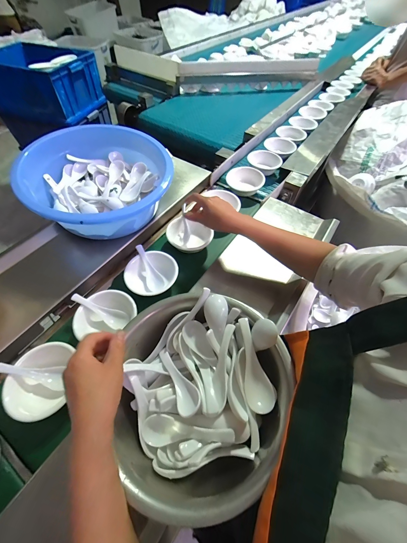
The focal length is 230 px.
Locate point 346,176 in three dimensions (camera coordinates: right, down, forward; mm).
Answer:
(624, -416, 1008)

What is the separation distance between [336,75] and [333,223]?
1.202m

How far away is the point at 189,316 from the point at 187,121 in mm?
973

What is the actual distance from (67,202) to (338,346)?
1.913 feet

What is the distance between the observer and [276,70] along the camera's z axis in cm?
111.8

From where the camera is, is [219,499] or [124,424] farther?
[124,424]

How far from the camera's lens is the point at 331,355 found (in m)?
0.225

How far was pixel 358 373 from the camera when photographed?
21.1cm

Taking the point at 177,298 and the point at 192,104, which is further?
the point at 192,104

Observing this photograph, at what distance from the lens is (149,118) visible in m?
1.008

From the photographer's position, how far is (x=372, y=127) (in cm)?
99.2

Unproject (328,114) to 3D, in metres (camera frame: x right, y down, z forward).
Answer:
(0.511, -0.645, 0.948)

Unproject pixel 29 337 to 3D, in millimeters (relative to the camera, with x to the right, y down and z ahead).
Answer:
(-334, 126, 442)

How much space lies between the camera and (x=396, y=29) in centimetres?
160.5

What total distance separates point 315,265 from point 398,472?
0.327 meters

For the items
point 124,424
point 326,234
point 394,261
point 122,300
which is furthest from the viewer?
point 326,234

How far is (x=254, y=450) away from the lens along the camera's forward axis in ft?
0.911

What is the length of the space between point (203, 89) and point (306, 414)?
1.406 meters

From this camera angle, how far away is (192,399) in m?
0.306

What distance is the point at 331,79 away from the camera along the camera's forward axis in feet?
3.913

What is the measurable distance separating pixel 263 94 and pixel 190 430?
1490 mm

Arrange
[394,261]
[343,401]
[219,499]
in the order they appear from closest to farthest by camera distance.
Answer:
[343,401]
[219,499]
[394,261]
